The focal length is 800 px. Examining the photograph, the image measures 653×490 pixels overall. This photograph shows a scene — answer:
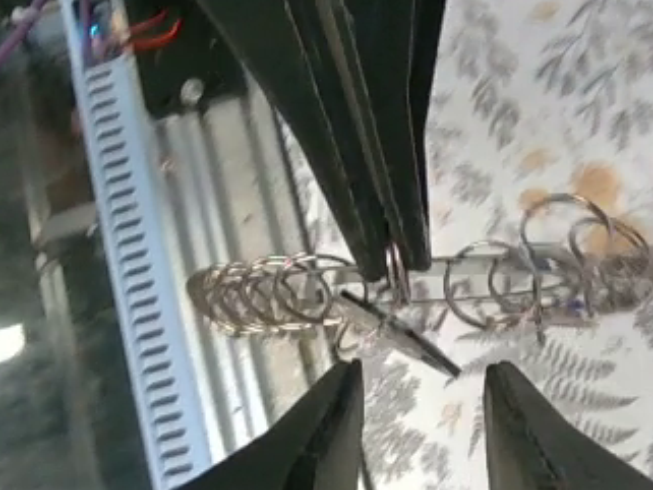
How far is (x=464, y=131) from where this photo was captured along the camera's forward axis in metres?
0.498

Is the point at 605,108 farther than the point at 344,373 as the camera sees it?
Yes

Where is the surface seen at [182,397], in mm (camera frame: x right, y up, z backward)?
(-90, -97, -514)

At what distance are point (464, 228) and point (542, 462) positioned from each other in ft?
1.317

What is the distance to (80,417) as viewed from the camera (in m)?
0.530

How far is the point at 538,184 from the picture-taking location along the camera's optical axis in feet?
1.571

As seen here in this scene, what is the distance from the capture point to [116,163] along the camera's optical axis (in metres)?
0.559

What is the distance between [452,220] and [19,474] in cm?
32.3

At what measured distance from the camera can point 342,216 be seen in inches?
6.24

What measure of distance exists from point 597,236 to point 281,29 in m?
0.372

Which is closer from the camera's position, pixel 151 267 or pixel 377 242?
pixel 377 242

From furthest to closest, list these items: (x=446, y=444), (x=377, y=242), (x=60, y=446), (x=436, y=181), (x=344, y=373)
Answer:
(x=60, y=446) > (x=436, y=181) > (x=446, y=444) > (x=377, y=242) > (x=344, y=373)

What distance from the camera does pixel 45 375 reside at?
0.542 meters

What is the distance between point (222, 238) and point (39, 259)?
5.11 inches

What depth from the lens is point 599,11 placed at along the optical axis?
0.489 m

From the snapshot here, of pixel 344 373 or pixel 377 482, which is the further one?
pixel 377 482

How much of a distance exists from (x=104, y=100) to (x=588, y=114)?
32.5 centimetres

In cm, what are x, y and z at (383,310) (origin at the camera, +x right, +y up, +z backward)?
(1.3, -1.4, -17.6)

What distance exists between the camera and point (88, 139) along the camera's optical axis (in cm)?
56.9

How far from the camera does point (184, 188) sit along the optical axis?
542 mm

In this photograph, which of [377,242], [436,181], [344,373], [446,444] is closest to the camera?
[344,373]

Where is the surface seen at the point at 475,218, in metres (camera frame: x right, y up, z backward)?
(0.092, 0.016, -0.485)
